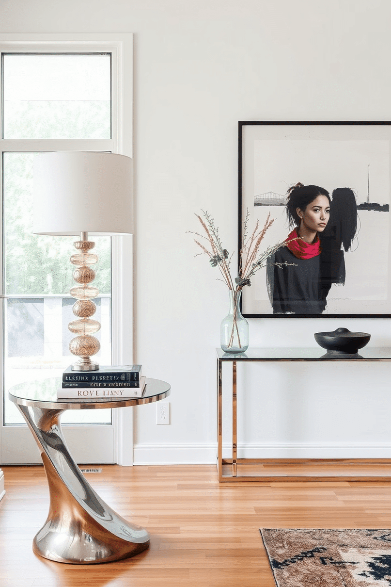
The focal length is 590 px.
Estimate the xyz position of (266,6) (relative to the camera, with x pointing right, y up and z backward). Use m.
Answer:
(0.40, 1.63, -3.43)

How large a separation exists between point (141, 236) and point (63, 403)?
1.61 meters

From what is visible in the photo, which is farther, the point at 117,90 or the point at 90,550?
the point at 117,90

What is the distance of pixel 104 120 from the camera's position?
138 inches

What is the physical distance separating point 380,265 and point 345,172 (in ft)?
1.87

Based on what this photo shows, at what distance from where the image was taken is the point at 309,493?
2965 mm

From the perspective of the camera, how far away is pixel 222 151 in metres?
3.45

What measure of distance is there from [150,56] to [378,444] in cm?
261

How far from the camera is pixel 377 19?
3453 mm

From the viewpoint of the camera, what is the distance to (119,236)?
3.40 m

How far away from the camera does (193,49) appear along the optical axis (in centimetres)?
343

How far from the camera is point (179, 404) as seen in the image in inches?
137

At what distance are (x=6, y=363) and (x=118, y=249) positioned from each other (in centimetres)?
95

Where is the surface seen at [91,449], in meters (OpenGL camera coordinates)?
(-0.62, -0.93, -3.47)

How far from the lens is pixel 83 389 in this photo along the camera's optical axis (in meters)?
2.08

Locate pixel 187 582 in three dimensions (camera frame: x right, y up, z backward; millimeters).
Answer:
(-27, -1012, -2040)

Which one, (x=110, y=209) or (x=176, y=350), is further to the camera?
(x=176, y=350)

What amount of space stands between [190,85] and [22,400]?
2172 millimetres

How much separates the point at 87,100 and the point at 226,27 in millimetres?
896

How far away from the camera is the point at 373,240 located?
345 cm

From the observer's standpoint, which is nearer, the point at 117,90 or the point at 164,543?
the point at 164,543
